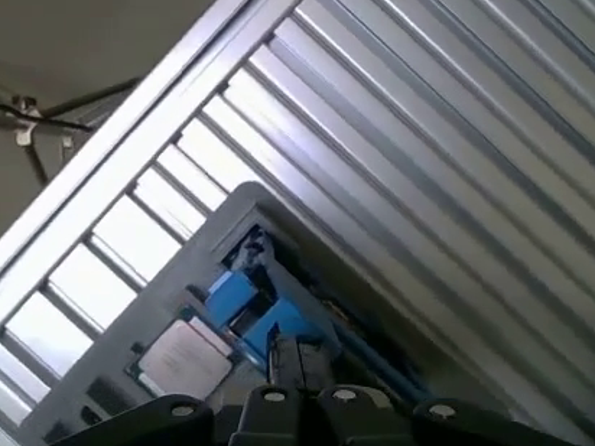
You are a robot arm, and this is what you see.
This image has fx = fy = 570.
- Estimate depth: the spot at pixel [311, 251].
- I'd say 13.3 inches.
- Report the point-to-point distance between the spot at pixel [393, 227] and the spot at pixel [168, 12].
- My estimate is 35.3 inches.
- depth of the spot at pixel [364, 321]
- It's 13.4 inches away.
- For this image, determine the depth of the spot at pixel [168, 12].
- 42.1 inches or so.
- From where the camera is, is the spot at pixel [33, 152] the more distant one compared to the spot at pixel [420, 318]?
- Yes.
- At what distance from the camera does the spot at pixel [247, 49] appear?
- Around 12.8 inches.
